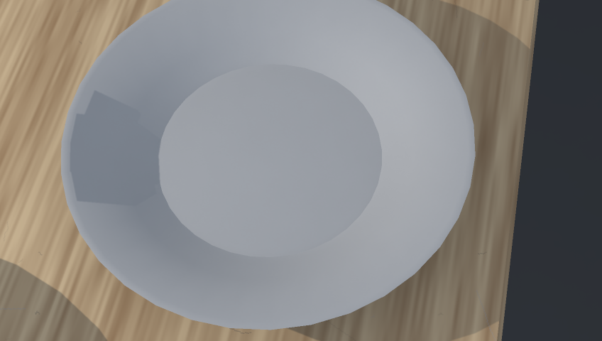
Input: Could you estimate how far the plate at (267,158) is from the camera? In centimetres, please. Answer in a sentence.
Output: In this image, the depth of the plate at (267,158) is roughly 39.9 cm.
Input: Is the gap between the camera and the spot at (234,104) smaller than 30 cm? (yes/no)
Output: No.
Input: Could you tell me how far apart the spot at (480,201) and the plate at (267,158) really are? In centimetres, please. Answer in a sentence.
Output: The vector from the spot at (480,201) to the plate at (267,158) has a length of 9.3 cm.
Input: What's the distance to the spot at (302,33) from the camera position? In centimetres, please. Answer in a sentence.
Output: The distance from the camera to the spot at (302,33) is 42.5 cm.
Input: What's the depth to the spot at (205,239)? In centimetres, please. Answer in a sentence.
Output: The spot at (205,239) has a depth from the camera of 38.0 cm.
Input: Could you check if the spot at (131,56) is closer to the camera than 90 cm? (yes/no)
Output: Yes.
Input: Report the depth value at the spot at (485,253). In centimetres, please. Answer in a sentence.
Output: The distance between the lens and the spot at (485,253) is 37.8 cm.
